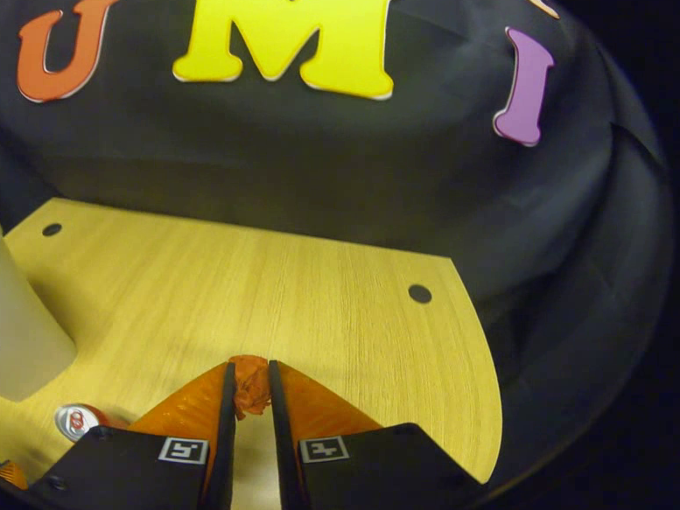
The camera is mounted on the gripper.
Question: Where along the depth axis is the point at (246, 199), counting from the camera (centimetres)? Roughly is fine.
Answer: 51 cm

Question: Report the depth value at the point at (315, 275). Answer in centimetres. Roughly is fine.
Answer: 52 cm

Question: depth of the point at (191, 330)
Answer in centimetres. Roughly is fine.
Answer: 35 cm

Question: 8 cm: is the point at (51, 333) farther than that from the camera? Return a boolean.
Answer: true

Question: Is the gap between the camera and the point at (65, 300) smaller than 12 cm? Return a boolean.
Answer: false

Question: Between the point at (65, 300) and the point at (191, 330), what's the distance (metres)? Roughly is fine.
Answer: 0.24 m

